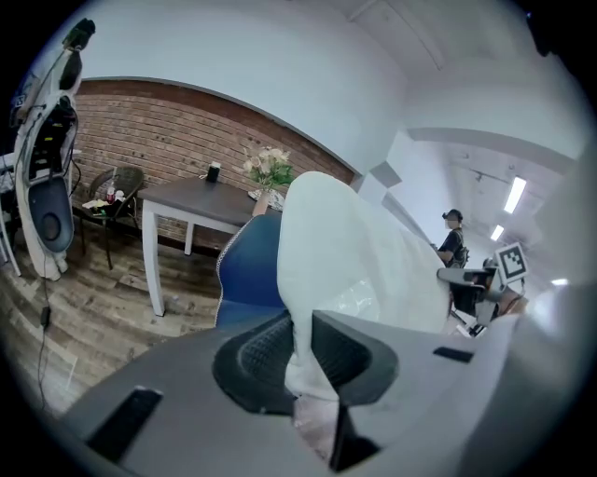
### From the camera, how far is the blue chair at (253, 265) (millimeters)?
509

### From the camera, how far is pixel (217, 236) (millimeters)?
1256

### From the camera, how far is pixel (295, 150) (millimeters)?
1171

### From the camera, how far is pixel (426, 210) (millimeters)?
2063

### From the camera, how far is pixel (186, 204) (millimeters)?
439

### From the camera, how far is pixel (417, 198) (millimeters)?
1832

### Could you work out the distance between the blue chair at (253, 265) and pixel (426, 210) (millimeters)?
3019

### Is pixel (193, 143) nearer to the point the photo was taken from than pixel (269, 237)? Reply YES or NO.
NO

